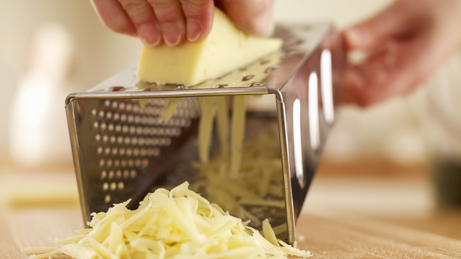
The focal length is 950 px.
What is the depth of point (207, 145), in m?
0.550
